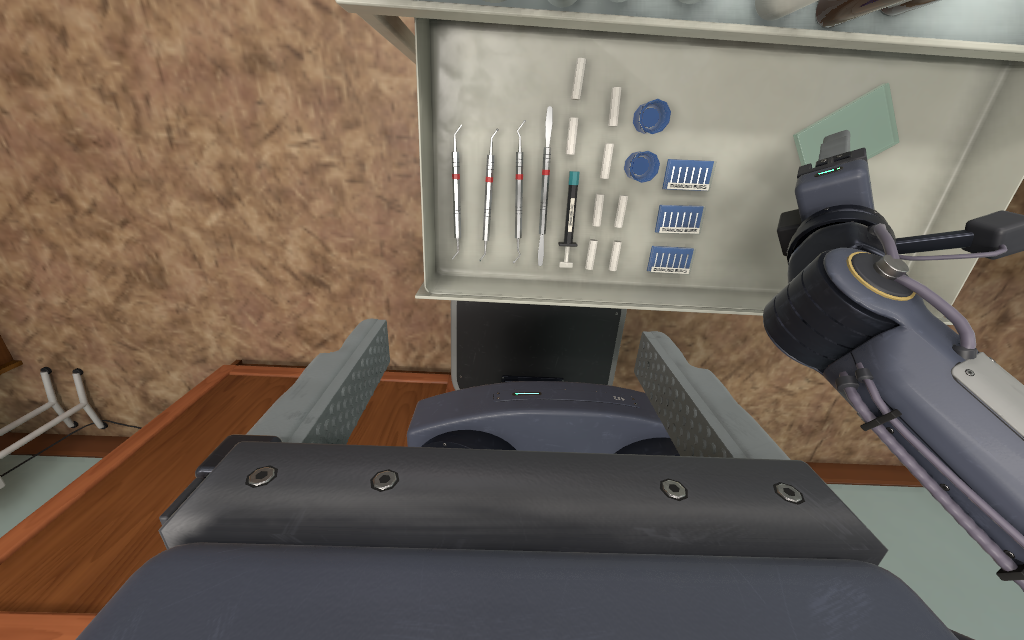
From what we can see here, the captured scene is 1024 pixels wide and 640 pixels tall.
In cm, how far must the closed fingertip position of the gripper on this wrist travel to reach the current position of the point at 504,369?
96.9

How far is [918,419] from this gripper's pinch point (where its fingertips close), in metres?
0.247

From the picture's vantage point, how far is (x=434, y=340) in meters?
1.365

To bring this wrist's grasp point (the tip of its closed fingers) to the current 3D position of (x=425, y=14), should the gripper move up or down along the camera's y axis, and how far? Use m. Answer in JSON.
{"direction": "up", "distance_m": 0.259}

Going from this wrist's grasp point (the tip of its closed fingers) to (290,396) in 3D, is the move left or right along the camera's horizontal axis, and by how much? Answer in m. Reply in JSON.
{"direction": "left", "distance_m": 0.062}

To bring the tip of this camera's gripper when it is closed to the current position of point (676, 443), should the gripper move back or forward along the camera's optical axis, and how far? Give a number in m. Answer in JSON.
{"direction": "back", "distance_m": 0.039}

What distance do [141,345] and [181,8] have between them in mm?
1060

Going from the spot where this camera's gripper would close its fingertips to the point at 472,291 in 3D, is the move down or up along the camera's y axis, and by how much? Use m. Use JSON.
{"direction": "up", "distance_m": 0.045}

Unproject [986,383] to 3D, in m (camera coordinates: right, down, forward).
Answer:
(0.259, 0.035, 0.213)

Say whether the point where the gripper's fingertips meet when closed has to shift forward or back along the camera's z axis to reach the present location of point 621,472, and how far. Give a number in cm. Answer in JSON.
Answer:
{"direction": "back", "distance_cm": 9.2}

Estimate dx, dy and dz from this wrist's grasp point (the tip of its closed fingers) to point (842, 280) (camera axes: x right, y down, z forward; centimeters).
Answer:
(21.0, -3.6, 8.6)

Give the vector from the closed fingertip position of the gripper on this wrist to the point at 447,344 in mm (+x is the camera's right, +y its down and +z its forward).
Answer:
(-228, 75, 1209)

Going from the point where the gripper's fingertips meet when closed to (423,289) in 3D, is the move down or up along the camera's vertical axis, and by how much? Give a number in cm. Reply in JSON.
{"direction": "up", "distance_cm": 4.8}

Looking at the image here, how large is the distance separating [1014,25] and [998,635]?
5.271 ft

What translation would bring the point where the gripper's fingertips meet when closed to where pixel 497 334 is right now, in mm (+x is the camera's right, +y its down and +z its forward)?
(-41, 29, 913)

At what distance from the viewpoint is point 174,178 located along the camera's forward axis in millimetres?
1138

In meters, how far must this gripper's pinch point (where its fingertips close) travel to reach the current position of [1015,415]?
0.268

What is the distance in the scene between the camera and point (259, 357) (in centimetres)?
138.7

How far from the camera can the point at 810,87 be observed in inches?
17.10

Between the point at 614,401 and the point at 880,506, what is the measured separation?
1597mm
